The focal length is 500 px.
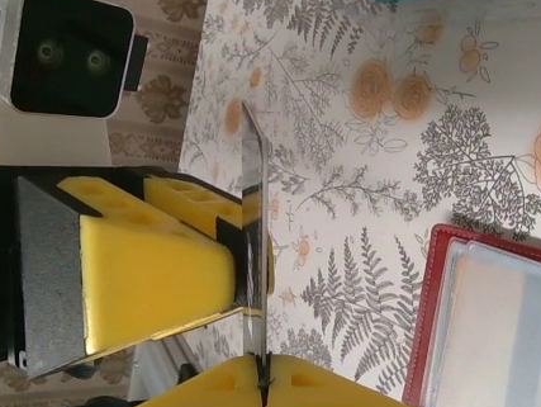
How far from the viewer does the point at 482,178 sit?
252 mm

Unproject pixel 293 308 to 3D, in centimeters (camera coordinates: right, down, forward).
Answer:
(1.8, 8.3, 39.4)

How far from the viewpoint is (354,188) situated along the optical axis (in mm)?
339

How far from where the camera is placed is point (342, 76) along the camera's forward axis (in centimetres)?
35.9

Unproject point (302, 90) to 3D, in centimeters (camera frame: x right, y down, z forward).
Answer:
(2.6, -9.2, 40.5)

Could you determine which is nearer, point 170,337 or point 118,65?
point 118,65

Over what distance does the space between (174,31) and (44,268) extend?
1.960 ft

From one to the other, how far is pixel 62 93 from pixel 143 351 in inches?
24.42

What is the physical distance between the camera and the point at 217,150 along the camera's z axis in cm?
54.8

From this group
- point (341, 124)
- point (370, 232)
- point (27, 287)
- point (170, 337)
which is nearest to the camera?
point (27, 287)

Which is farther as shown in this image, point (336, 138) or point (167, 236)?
point (336, 138)

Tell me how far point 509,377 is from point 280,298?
8.45 inches

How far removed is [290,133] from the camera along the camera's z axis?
0.416 m

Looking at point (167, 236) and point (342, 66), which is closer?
point (167, 236)

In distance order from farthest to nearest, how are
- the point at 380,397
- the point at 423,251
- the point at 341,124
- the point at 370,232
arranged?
1. the point at 341,124
2. the point at 370,232
3. the point at 423,251
4. the point at 380,397

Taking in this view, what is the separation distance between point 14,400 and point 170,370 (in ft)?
0.891

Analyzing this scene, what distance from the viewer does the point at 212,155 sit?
0.562 metres

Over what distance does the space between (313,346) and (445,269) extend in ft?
0.472

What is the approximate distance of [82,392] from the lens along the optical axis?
764 mm

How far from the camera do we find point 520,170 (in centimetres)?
23.3

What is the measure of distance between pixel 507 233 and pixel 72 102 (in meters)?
0.201

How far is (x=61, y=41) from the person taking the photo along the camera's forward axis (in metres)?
0.163

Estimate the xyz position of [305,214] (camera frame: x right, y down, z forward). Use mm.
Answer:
(27, 9, 388)
